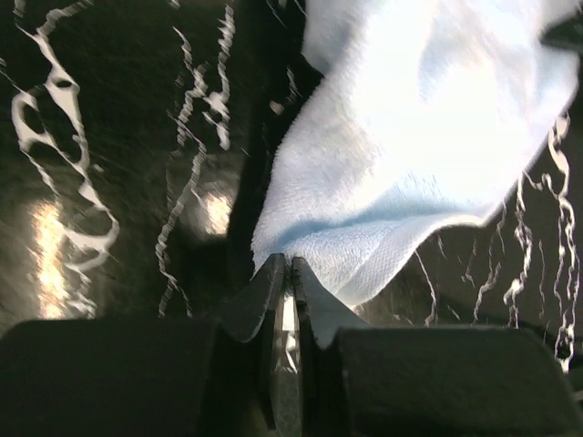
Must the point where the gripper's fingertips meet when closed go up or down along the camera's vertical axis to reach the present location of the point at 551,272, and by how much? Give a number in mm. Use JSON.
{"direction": "down", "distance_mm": 21}

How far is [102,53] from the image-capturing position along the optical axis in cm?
15.7

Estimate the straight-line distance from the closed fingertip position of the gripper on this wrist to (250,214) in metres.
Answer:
0.048

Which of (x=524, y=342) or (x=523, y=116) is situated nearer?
(x=524, y=342)

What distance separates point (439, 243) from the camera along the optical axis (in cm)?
23.4

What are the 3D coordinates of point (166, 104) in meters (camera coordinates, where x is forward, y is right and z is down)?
(0.168, -0.060, -0.056)

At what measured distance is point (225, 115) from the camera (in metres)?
0.178

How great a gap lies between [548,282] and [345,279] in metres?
0.222

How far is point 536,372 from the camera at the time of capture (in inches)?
1.25

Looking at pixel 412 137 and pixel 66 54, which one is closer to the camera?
pixel 66 54

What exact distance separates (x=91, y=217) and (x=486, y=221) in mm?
244

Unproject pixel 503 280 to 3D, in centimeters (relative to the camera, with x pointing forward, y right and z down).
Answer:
(25.9, 15.5, 4.3)

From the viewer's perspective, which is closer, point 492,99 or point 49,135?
point 49,135

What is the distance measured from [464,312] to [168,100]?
230 mm

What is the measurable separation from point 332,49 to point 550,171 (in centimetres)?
20.9

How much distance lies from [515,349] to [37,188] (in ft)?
0.582

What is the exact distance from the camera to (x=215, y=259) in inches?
7.11

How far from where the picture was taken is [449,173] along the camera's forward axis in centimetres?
20.4

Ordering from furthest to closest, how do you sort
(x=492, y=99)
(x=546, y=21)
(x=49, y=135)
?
(x=546, y=21), (x=492, y=99), (x=49, y=135)

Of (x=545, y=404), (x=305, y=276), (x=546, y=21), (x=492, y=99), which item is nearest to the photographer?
(x=545, y=404)

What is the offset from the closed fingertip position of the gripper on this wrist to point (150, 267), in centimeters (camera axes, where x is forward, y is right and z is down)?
(2.0, -6.6, 0.2)

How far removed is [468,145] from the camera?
0.685ft

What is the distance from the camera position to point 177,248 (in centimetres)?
17.3

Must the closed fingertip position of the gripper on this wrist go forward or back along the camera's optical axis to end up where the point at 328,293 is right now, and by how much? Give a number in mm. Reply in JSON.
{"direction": "back", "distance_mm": 48}

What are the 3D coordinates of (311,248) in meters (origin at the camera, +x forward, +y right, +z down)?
(0.149, 0.008, 0.011)

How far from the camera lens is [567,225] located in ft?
0.928

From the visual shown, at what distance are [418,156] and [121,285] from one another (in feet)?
0.540
